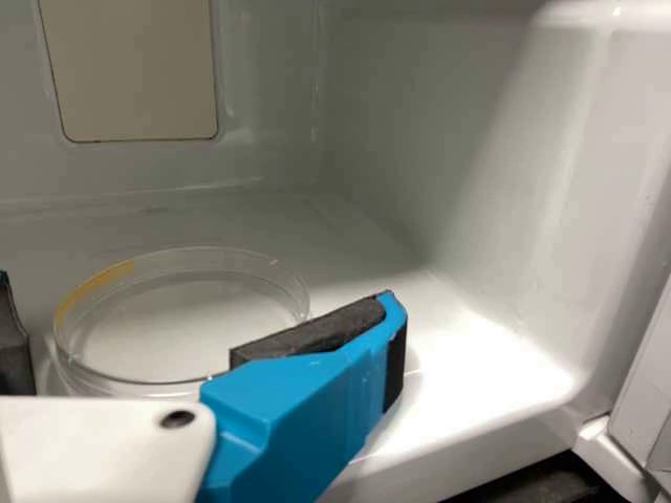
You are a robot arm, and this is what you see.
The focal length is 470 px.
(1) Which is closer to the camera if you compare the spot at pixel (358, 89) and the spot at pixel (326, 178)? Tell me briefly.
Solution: That would be the spot at pixel (358, 89).
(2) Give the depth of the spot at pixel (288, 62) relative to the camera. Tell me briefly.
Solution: It's roughly 36.9 cm from the lens.
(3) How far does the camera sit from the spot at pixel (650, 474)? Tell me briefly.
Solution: Maybe 16.7 cm.
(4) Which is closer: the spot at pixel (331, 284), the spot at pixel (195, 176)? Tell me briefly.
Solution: The spot at pixel (331, 284), it seems.
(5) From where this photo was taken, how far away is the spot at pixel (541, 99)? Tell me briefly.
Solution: It's 17.8 cm away.
